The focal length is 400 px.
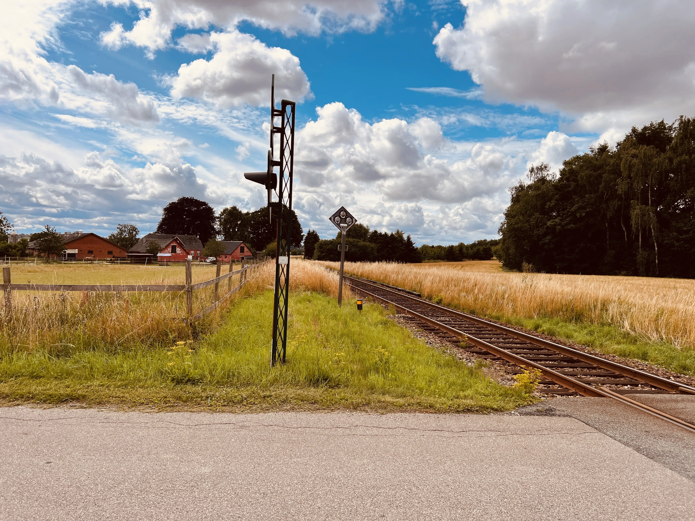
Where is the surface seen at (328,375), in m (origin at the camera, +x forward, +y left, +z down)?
(5.44, 0.26, 1.56)

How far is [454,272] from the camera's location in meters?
25.2

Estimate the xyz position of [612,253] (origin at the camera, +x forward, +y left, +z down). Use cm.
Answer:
(4422, -2916, -77)

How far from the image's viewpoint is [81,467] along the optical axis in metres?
3.06

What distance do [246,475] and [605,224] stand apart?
171ft

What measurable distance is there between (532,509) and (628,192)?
47287 millimetres

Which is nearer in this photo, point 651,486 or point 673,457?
point 651,486

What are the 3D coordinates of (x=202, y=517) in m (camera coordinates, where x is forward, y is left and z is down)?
(2.53, 0.91, 1.62)

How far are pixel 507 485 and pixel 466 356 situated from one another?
5.06 meters

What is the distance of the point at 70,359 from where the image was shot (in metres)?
5.78

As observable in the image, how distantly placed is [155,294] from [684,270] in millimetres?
48860

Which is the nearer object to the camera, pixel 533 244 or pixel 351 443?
pixel 351 443

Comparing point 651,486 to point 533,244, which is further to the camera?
point 533,244

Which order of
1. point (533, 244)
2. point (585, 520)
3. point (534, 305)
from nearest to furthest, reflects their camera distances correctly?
1. point (585, 520)
2. point (534, 305)
3. point (533, 244)

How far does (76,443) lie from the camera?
3.48 m

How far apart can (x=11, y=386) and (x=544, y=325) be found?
11.4 meters

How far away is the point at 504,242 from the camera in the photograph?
5162 cm

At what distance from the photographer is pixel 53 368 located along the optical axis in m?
5.43

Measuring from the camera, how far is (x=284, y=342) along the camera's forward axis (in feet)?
18.7

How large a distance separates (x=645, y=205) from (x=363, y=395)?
1876 inches

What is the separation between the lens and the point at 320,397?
4734mm

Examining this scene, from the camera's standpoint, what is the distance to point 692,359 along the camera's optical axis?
7441mm

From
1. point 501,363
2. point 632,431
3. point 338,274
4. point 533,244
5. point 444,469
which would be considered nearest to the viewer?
point 444,469
